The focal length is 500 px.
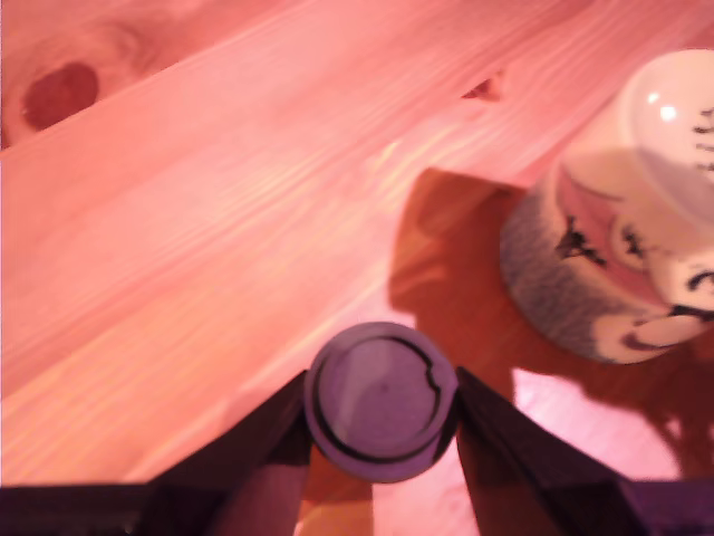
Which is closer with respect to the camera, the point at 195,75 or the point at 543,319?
the point at 543,319

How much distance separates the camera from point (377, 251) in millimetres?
209

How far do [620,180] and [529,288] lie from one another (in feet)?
0.196

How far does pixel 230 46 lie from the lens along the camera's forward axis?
9.72 inches

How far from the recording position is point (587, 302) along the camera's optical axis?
16.9 cm

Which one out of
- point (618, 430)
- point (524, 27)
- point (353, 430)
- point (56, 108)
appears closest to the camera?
point (353, 430)

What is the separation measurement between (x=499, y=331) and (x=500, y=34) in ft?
0.548

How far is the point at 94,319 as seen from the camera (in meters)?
0.186

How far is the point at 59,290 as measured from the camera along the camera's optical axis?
19.0cm

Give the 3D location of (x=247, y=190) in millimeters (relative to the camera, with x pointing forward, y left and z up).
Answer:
(214, 52, 37)

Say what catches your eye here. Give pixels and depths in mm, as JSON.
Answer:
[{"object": "coffee capsule", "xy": [382, 400], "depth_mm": 120}]

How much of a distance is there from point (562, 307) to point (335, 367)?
97 millimetres

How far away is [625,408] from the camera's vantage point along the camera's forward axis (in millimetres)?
193

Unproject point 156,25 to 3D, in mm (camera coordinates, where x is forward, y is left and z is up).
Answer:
(248, 104, 124)

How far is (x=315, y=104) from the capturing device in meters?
0.237

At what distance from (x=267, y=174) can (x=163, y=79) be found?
71mm

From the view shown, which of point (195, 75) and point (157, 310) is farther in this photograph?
point (195, 75)

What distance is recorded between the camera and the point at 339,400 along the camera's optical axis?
4.70 inches
